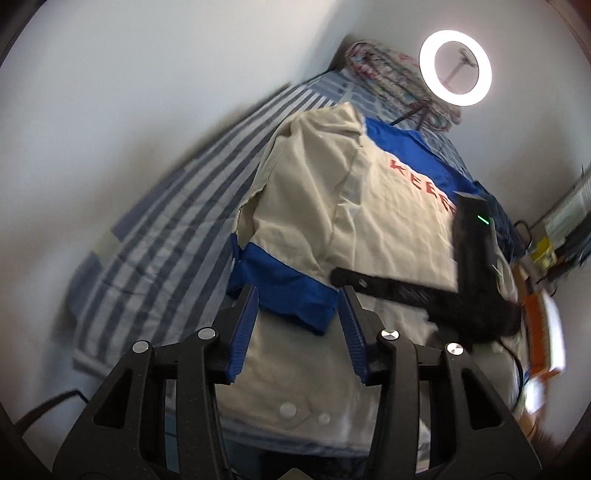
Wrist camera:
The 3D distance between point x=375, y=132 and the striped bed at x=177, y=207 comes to 20.4 inches.
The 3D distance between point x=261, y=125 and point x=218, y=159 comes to 5.6 inches.
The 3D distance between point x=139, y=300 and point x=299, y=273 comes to 6.1 inches.
